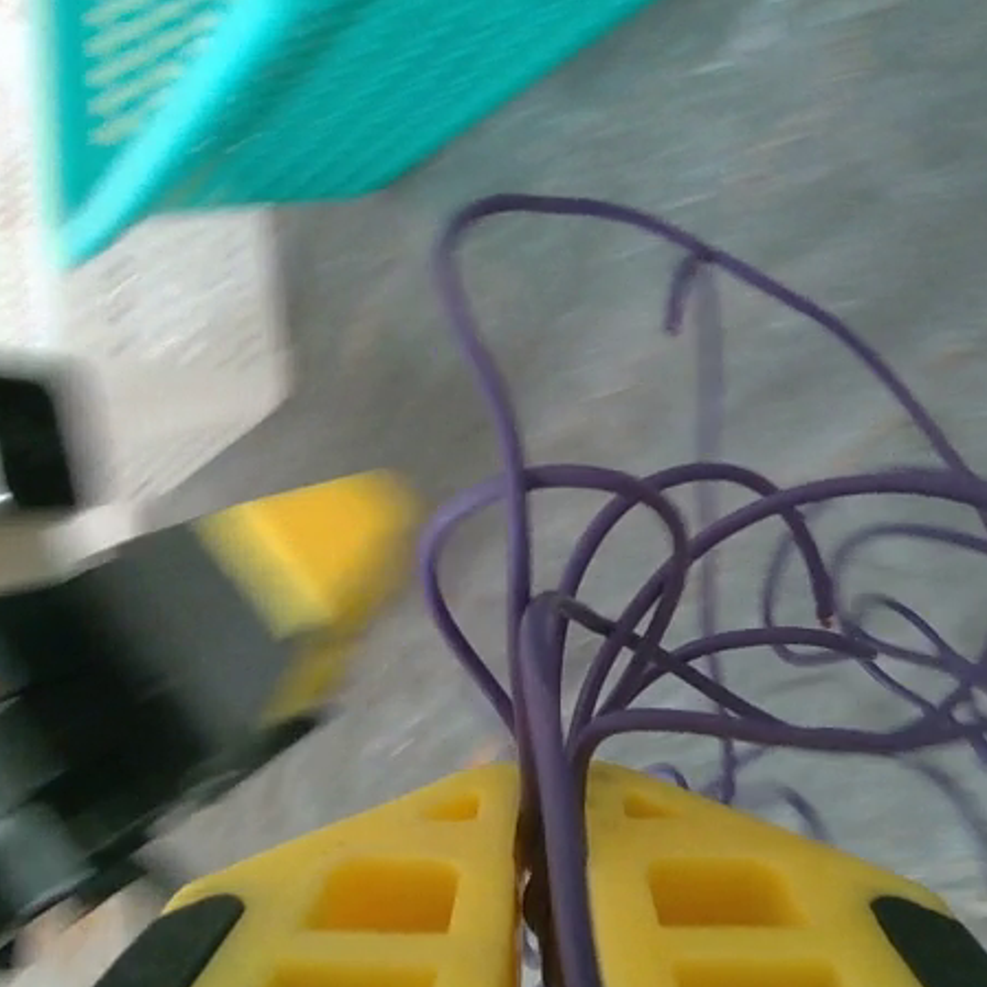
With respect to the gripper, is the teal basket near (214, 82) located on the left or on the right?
Going by the photo, left.
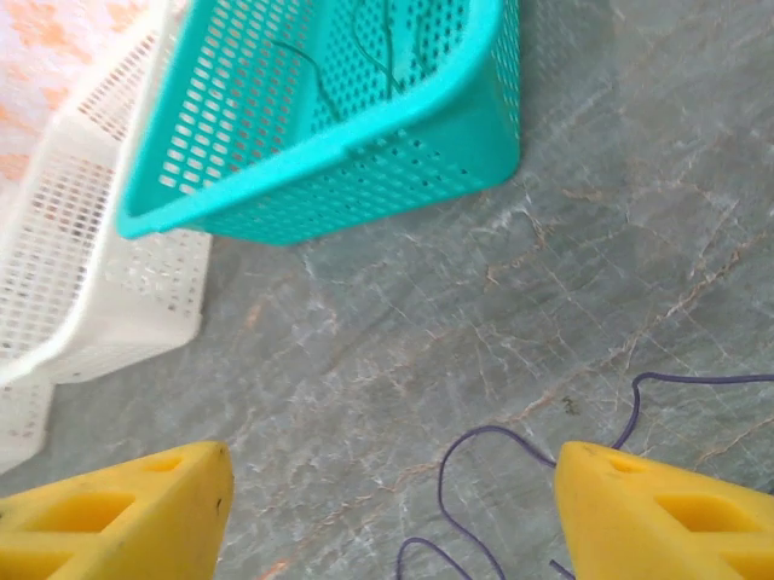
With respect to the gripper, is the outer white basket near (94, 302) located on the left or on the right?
Going by the photo, left.
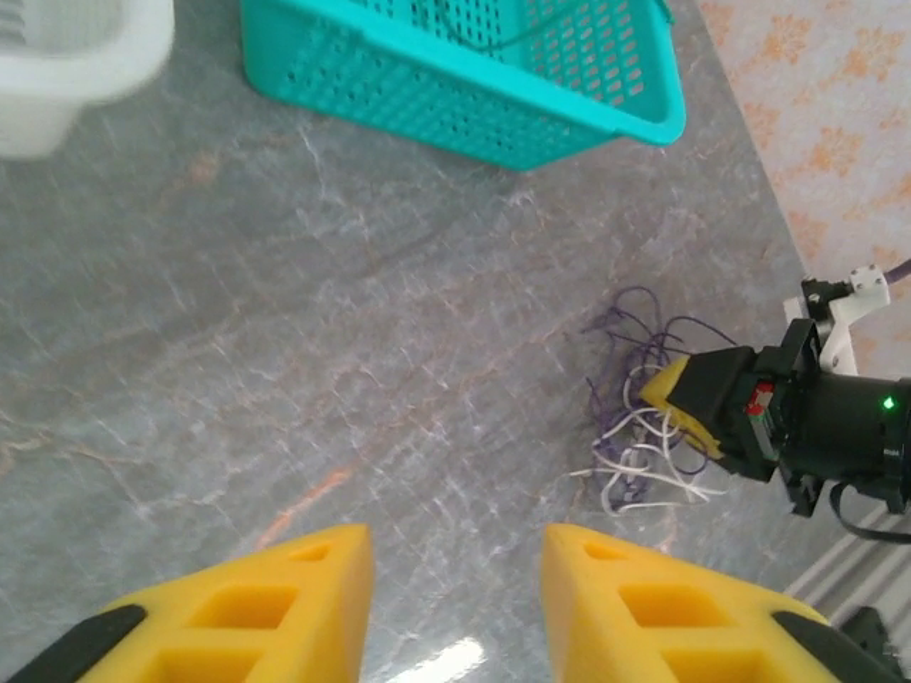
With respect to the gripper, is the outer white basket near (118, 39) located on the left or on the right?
Going by the photo, left.
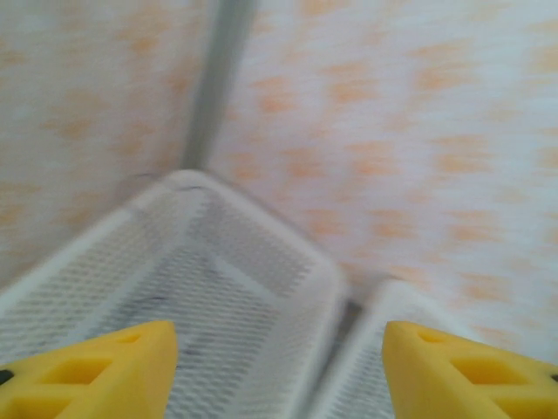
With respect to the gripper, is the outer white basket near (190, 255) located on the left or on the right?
Going by the photo, left.
